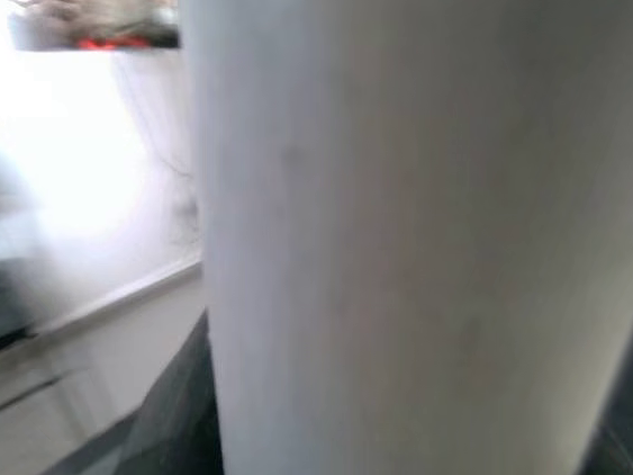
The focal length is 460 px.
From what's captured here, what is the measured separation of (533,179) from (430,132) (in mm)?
11

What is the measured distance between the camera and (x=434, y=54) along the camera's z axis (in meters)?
0.042

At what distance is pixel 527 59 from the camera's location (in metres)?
0.042

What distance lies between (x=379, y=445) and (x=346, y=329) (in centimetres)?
1.7

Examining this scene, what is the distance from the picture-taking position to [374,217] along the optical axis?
1.86 inches

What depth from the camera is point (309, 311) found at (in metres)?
0.053

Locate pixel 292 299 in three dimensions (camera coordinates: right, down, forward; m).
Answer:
(-0.003, 0.007, 0.054)

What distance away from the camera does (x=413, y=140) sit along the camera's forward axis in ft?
0.145

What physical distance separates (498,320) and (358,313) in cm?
1.5

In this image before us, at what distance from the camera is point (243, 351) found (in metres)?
0.061

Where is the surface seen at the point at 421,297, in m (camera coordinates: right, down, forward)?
(0.011, 0.007, 0.050)

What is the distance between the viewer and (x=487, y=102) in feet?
0.140

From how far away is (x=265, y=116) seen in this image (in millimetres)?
49

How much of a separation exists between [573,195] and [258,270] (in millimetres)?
35

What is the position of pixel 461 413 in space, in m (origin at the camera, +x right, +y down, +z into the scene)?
(0.017, 0.021, 0.055)

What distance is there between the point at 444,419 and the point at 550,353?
0.048ft

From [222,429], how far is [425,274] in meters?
0.039

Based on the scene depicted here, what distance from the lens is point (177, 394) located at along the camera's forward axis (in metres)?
0.066
